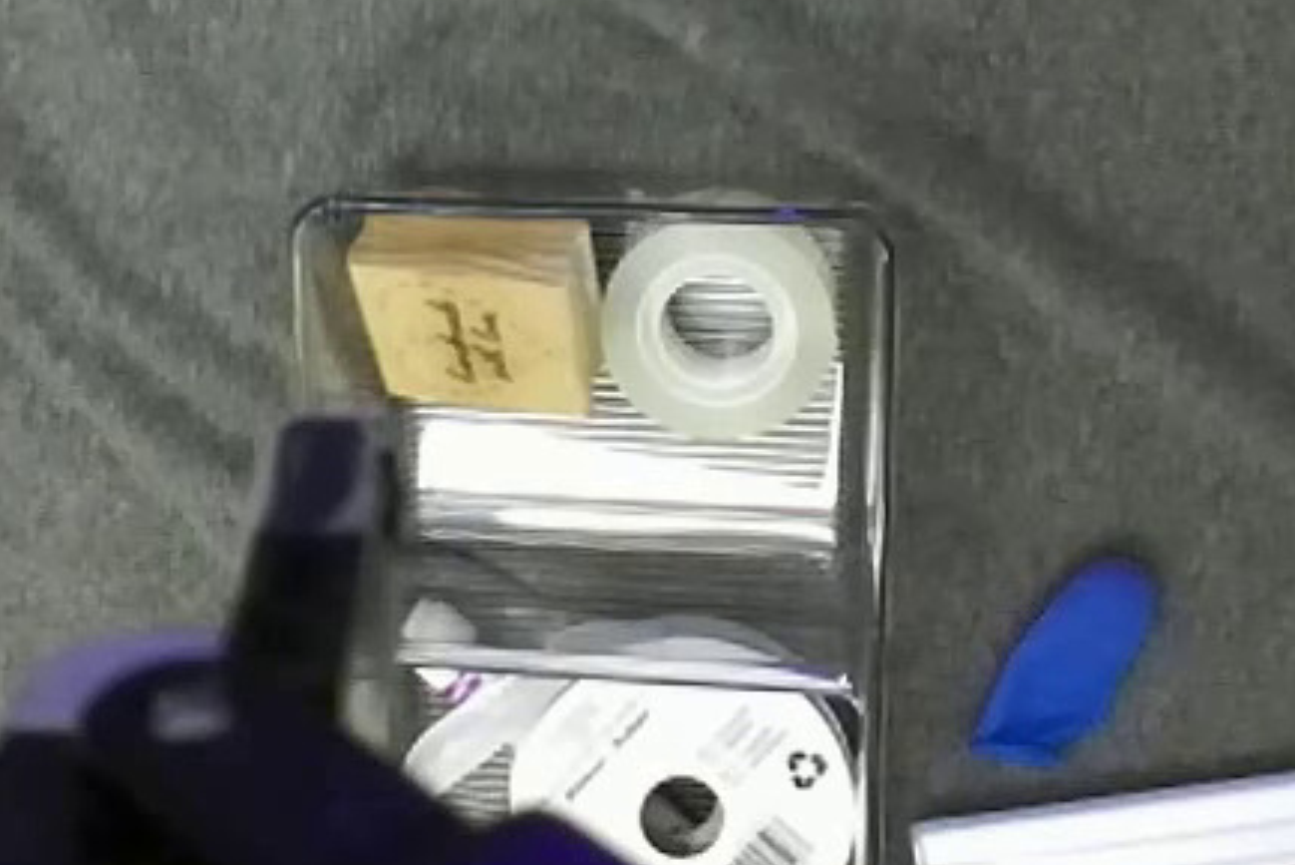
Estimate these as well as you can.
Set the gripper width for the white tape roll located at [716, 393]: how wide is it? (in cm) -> 5.3cm.
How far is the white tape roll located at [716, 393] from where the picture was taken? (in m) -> 0.511m.
